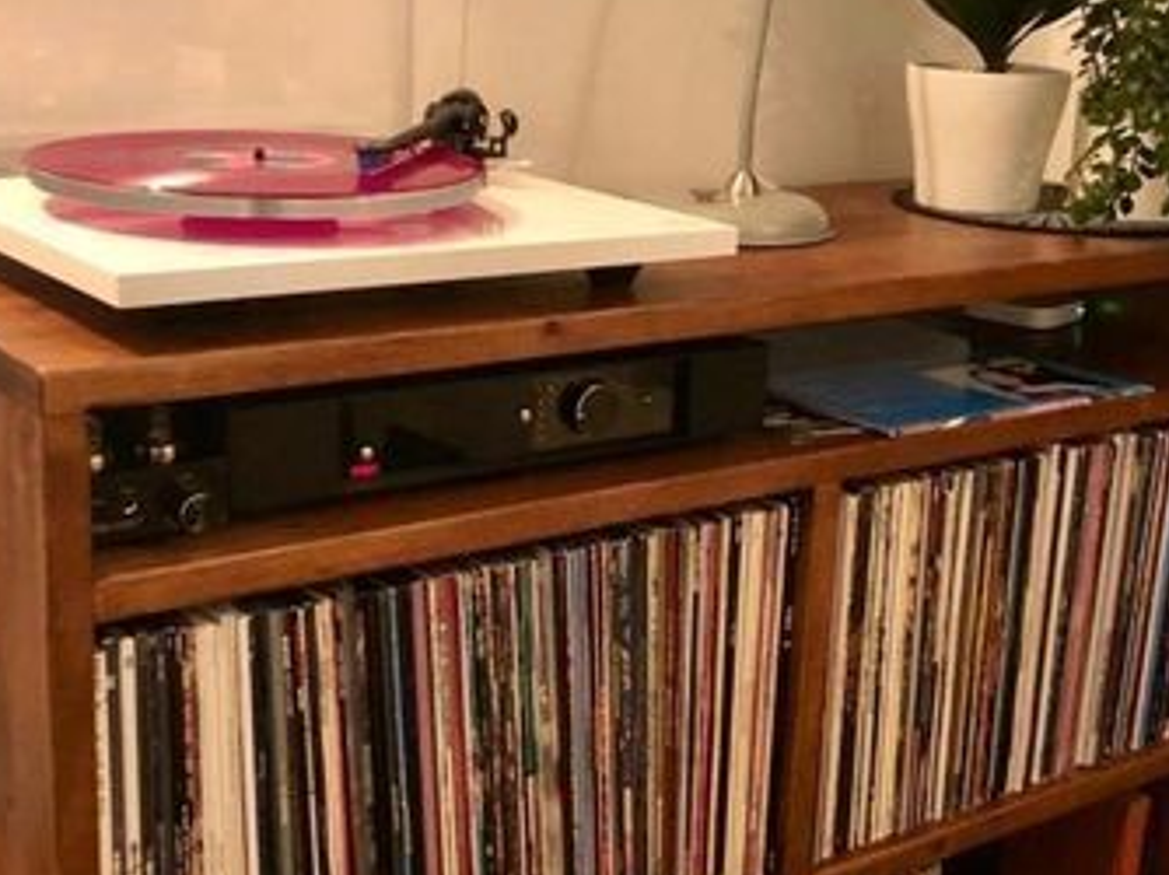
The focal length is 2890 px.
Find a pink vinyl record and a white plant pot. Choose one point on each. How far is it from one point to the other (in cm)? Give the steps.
Pink vinyl record: at (250, 176), depth ≈ 194.5 cm
White plant pot: at (985, 134), depth ≈ 243.2 cm
Difference in the image plane ≈ 56.5 cm
Depth difference = 243.2 - 194.5 = 48.7 cm
Distance = sqrt(difference in the image plane^2 + depth difference^2) = sqrt(56.5^2 + 48.7^2) = 74.6 cm
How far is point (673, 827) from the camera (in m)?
2.19
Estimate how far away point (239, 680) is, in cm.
193.4
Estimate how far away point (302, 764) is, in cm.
198.0
